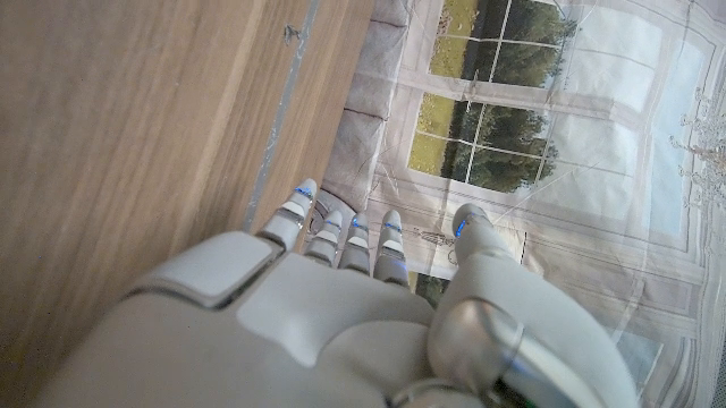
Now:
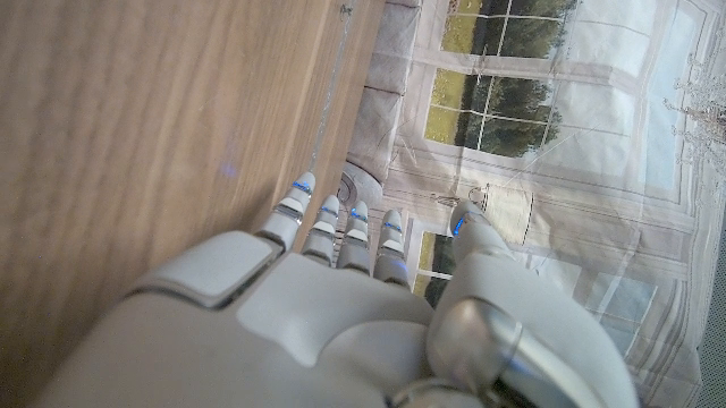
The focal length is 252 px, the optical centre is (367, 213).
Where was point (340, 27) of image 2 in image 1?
[287, 53]
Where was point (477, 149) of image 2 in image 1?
[465, 181]
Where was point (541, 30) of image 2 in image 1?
[537, 57]
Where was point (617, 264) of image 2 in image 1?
[618, 317]
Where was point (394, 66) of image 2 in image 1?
[377, 88]
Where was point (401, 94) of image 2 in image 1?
[383, 119]
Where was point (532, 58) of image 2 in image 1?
[527, 86]
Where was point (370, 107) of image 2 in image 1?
[350, 131]
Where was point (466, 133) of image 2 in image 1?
[454, 163]
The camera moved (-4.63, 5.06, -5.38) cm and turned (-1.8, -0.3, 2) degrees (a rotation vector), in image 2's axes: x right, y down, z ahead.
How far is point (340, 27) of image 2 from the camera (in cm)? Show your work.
Match in image 1: (287, 53)
Lens distortion: small, but non-square pixels can throw off triangulation
Estimated depth: about 28.1 cm
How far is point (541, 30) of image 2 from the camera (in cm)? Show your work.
Match in image 1: (537, 57)
Lens distortion: small, but non-square pixels can throw off triangulation
Estimated depth: about 52.9 cm
